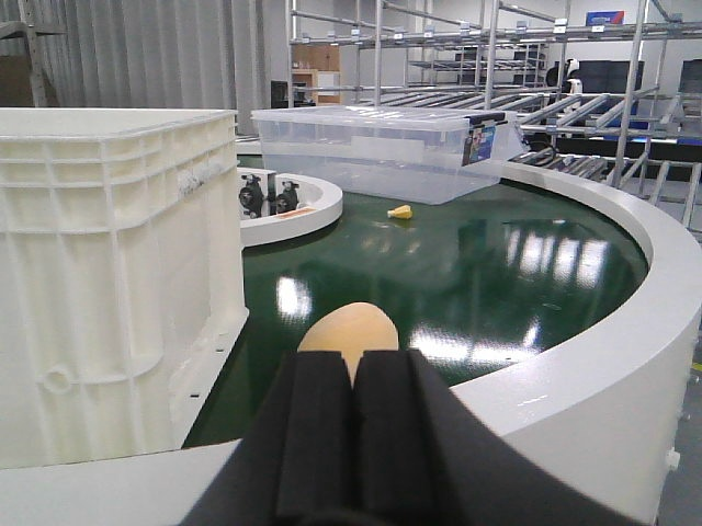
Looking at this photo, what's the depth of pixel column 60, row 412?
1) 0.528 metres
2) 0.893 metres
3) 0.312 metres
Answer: 3
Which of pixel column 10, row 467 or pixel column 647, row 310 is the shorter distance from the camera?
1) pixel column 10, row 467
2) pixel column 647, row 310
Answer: 1
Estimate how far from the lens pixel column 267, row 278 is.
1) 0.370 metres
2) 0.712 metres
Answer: 2
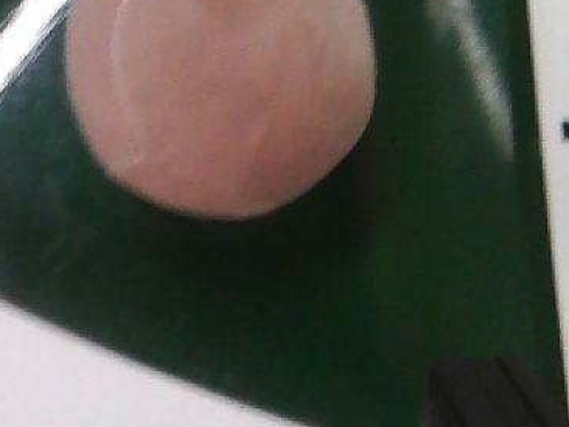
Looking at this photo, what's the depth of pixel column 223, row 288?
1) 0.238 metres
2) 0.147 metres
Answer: 1
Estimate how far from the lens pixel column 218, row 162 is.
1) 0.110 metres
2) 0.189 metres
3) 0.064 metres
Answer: 2
